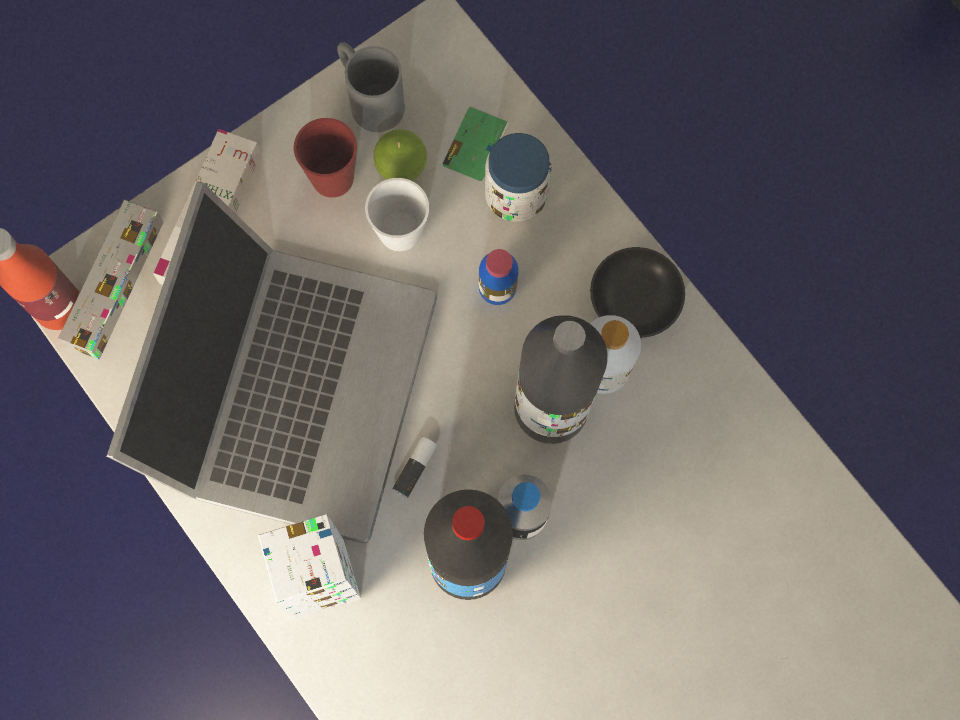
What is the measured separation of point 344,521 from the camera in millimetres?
1630

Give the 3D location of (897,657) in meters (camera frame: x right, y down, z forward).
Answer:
(0.471, 0.336, 1.609)

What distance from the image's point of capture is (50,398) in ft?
8.58

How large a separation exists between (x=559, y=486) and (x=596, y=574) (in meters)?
0.11

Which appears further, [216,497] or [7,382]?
[7,382]

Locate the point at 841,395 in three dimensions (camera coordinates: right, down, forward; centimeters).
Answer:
(66.7, 6.5, 263.0)

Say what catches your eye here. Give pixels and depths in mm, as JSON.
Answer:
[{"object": "laptop", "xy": [272, 377], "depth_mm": 1673}, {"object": "mug", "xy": [373, 80], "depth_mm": 1768}]

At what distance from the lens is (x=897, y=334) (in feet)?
8.73

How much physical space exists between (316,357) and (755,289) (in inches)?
48.63

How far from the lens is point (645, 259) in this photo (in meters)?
1.71

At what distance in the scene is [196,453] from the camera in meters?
1.62

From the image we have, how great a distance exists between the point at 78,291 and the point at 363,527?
1.461ft

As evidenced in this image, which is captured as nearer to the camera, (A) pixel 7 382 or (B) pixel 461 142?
(B) pixel 461 142

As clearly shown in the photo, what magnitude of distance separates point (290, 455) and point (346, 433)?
0.07 meters

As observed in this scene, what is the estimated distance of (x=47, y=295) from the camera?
1.59m

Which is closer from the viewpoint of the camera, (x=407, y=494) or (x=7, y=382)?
(x=407, y=494)

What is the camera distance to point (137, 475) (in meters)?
2.58

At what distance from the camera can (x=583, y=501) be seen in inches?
64.99
